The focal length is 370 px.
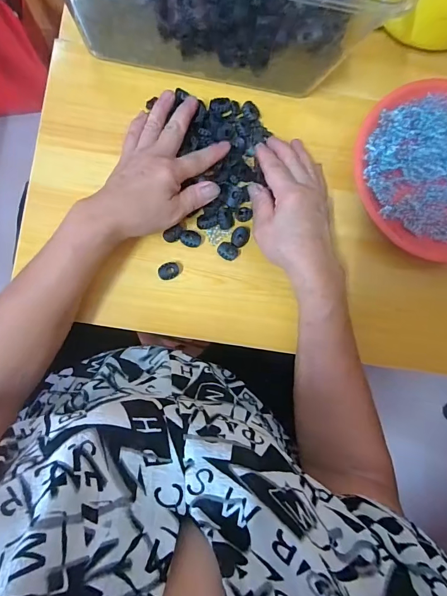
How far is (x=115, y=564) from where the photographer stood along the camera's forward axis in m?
0.17

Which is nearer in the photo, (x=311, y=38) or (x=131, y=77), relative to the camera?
(x=311, y=38)

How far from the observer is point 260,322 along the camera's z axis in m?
0.40

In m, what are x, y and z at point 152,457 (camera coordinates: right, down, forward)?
(-0.047, 0.101, 0.228)

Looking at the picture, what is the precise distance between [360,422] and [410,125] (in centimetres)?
31.9

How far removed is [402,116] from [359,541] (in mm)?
406

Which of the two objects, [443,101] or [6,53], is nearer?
[443,101]

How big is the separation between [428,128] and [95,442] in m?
0.46

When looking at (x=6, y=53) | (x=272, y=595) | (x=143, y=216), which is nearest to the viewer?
(x=272, y=595)

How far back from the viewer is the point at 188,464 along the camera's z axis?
22.9cm

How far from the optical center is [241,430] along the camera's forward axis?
0.27 metres

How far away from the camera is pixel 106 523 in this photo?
184mm

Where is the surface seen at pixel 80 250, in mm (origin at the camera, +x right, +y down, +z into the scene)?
(-126, -41, 304)

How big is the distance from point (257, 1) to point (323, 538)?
0.40 meters

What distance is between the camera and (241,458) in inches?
9.22

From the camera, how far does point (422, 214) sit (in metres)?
0.43

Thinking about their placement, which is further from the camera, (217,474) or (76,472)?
(217,474)

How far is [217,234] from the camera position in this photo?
1.292 ft

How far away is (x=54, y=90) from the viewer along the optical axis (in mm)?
368

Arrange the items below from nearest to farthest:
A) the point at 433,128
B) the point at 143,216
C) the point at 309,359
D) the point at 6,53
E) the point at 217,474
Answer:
1. the point at 217,474
2. the point at 143,216
3. the point at 309,359
4. the point at 433,128
5. the point at 6,53

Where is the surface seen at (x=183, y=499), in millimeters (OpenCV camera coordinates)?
(-25, 118, 212)

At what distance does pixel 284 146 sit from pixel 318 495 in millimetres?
318

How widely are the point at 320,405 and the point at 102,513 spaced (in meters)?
0.23
